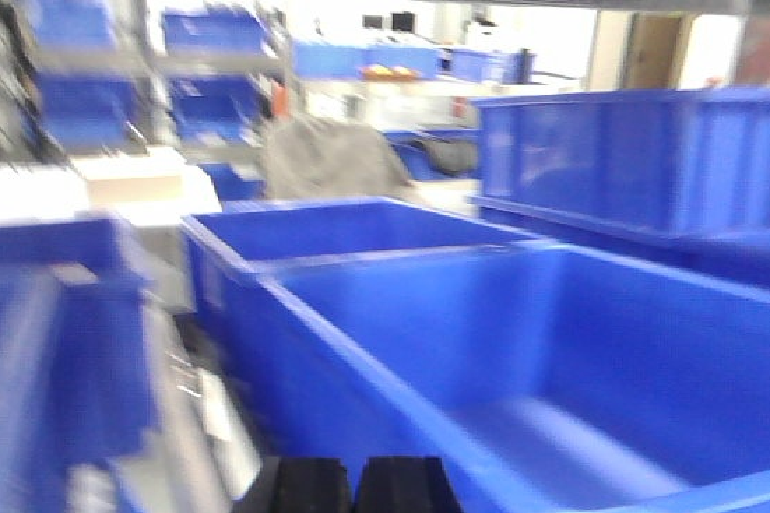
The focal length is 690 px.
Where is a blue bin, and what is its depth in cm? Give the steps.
Location: (660, 161)
Edges: (638, 91), (641, 229)
Size in the image = sqrt((641 - 638)^2 + (229 - 91)^2) = 138 px
Physical size ≈ 16.0 cm
Distance from the camera = focal length * physical size / size in the image = 690 * 16.0 / 138 = 80.0 cm
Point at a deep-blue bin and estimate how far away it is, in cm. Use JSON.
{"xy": [604, 399], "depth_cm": 64.9}
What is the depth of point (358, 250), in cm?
106.2
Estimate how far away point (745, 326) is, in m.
0.508
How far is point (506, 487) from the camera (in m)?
0.262
